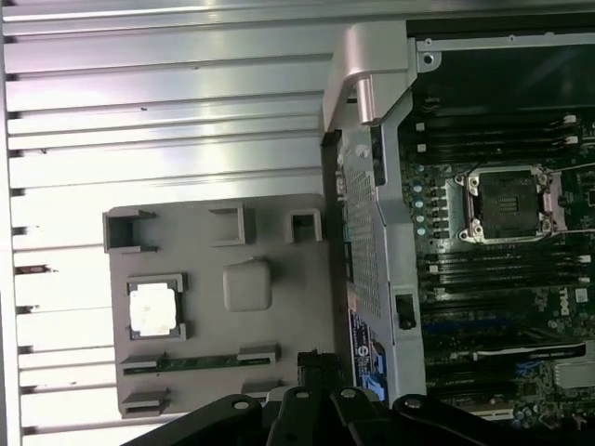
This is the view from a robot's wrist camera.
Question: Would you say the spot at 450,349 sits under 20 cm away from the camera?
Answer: no

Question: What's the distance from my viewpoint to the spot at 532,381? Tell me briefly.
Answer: It's roughly 35.6 cm from the lens.

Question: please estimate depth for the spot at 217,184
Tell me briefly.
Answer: The depth is 37.5 cm.

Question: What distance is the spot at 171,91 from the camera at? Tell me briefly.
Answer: Close to 37.8 cm.

